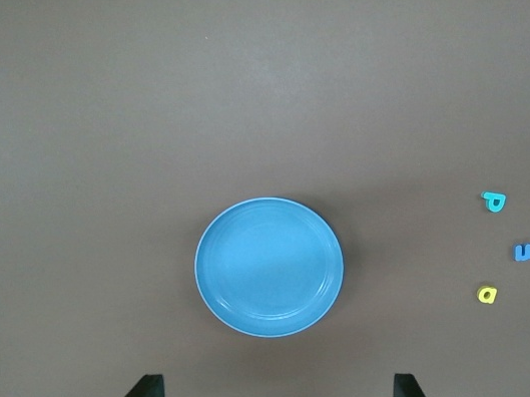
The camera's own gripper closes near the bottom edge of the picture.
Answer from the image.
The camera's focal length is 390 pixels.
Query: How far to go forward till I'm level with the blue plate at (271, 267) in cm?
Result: ~37.3 cm
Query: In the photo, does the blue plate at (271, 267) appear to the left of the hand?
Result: Yes
